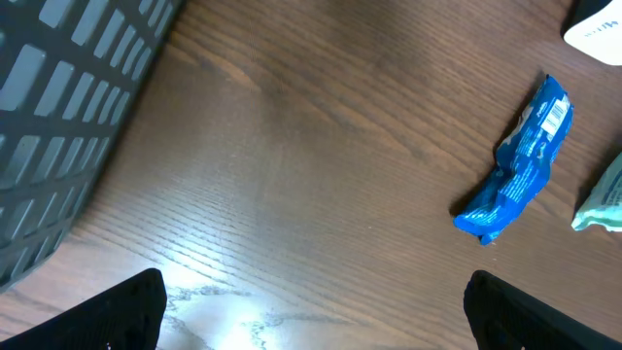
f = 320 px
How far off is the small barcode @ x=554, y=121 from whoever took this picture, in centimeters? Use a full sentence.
The distance from the camera to the small barcode @ x=554, y=121 is 30.5 cm.
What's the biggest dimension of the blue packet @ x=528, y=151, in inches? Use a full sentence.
The longest visible dimension of the blue packet @ x=528, y=151 is 6.5 in.
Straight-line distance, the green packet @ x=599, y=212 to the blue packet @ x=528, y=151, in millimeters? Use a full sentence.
The real-world distance between the green packet @ x=599, y=212 and the blue packet @ x=528, y=151 is approximately 130 mm.
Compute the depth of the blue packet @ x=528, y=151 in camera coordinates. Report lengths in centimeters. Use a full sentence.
The range from the camera to the blue packet @ x=528, y=151 is 29.9 cm.
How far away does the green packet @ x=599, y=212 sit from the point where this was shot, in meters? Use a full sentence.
The distance from the camera to the green packet @ x=599, y=212 is 0.341 m.
